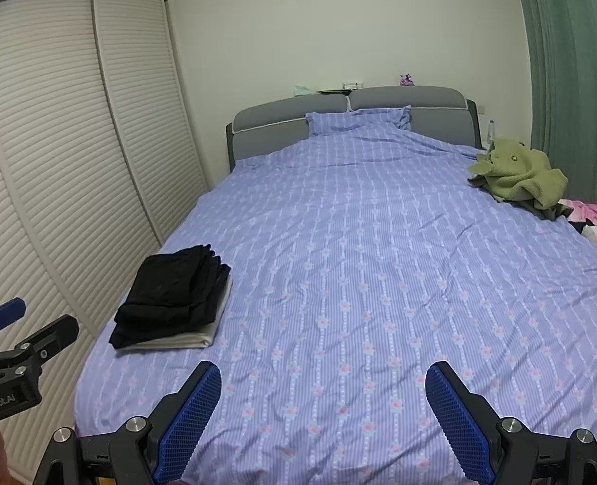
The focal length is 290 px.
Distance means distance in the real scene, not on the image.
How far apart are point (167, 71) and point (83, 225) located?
1.54 m

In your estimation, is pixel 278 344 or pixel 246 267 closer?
pixel 278 344

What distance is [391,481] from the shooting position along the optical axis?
352mm

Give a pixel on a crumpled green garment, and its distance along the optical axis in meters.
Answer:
[520,175], 0.898 meters

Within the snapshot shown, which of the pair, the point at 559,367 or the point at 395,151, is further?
the point at 395,151

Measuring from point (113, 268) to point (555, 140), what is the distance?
10.259 ft

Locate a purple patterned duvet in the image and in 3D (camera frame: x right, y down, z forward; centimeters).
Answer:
(390, 263), at (24.6, 5.3, 75.8)

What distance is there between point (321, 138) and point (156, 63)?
1561mm

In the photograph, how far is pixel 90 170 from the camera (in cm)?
135.8

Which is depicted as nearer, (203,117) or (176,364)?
(176,364)

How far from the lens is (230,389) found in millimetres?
539

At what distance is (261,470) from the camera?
39.1 cm

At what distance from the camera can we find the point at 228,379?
0.56 meters

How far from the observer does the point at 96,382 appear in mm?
599

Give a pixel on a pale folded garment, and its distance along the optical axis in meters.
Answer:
[176,341], 0.656 meters

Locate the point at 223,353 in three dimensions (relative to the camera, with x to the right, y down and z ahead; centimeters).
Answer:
(-17.7, 25.2, 62.4)

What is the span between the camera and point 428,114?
5.876 feet

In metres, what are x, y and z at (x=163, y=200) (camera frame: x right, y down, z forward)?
(-1.028, -0.341, 2.047)

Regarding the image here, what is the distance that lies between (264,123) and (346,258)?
1.66m

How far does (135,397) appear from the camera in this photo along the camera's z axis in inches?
22.01

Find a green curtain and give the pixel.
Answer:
[593,87]
